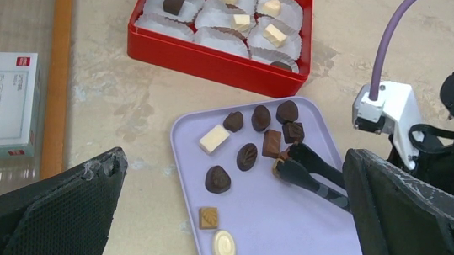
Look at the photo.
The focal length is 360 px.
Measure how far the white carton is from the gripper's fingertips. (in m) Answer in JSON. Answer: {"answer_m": 0.325}
